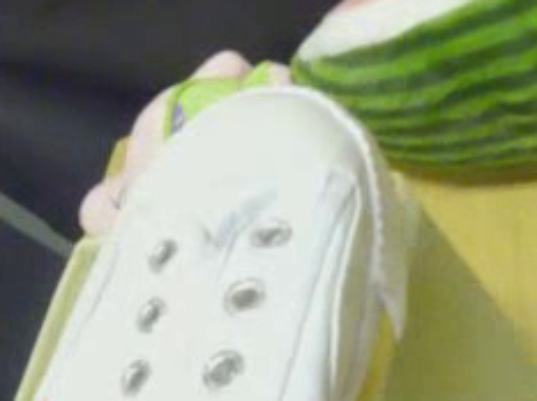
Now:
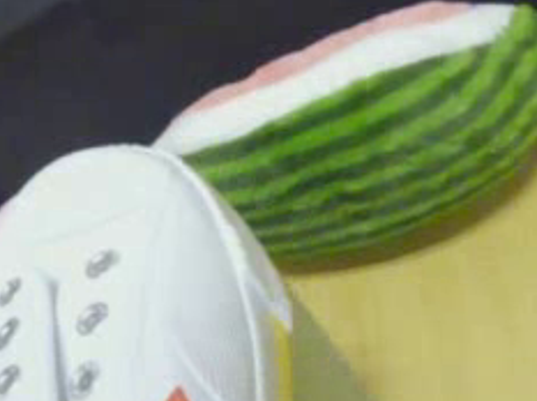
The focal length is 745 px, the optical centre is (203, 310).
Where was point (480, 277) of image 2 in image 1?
out of view
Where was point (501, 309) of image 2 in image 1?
out of view
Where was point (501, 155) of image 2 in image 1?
out of view
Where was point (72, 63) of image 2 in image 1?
out of view
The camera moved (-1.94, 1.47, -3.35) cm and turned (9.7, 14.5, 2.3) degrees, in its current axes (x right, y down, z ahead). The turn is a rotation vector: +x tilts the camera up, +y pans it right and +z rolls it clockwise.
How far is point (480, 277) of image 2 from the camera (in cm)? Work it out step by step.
Match in image 1: out of view, so can't triangulate
Depth by eye ≈ 43.2 cm
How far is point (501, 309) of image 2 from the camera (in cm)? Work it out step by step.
Match in image 1: out of view, so can't triangulate
Depth by eye ≈ 40.9 cm
